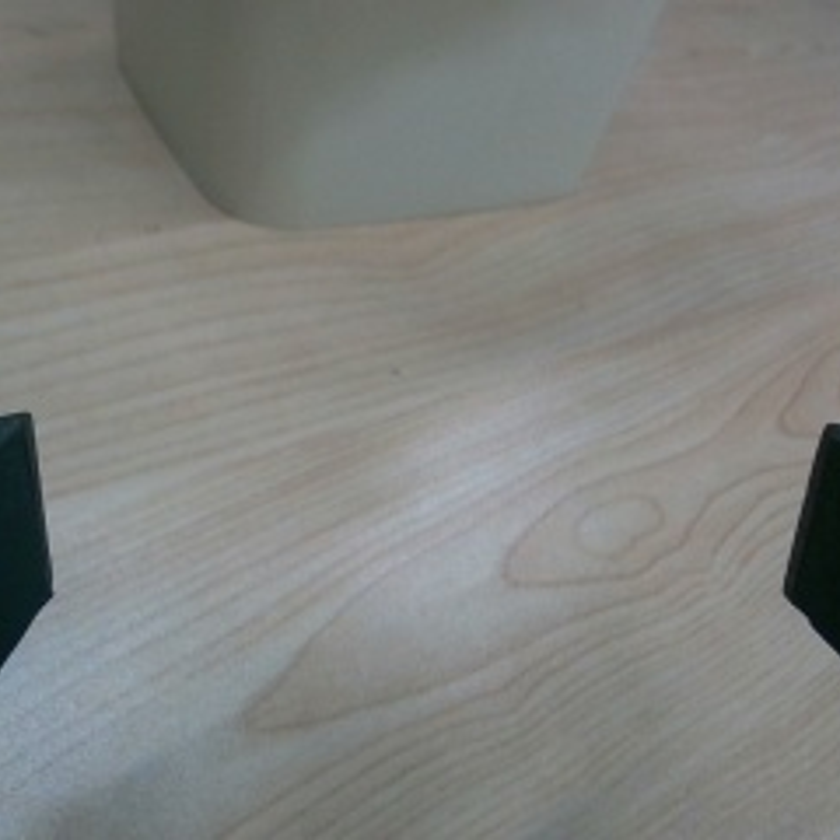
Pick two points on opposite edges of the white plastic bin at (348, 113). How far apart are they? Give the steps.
True span ≈ 14.7 cm
Edge pixels: (148, 113), (610, 113)
Apparent span = 610 - 148 = 462 px
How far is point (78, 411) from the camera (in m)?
0.160
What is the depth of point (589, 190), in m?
0.266
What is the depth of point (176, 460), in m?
0.155
